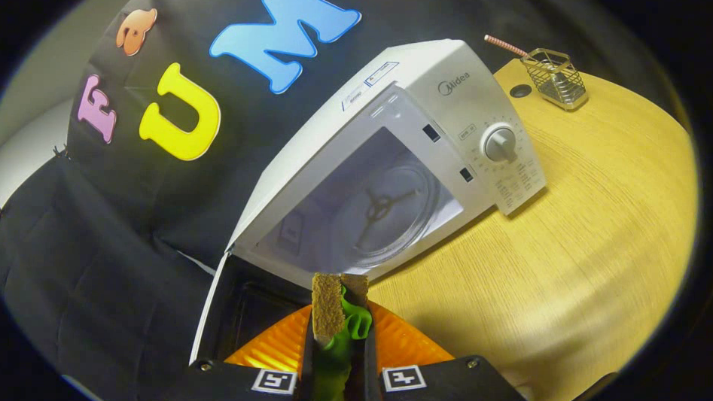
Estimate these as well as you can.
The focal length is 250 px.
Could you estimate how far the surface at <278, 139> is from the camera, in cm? Roughly 68.7 cm from the viewpoint.
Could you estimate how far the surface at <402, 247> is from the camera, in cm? Roughly 34.1 cm from the viewpoint.
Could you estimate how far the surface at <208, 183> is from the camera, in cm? Roughly 75.6 cm from the viewpoint.
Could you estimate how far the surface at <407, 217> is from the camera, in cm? Roughly 36.1 cm from the viewpoint.
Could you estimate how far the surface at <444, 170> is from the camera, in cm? Roughly 26.7 cm from the viewpoint.
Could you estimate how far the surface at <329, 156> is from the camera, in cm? Roughly 24.1 cm from the viewpoint.
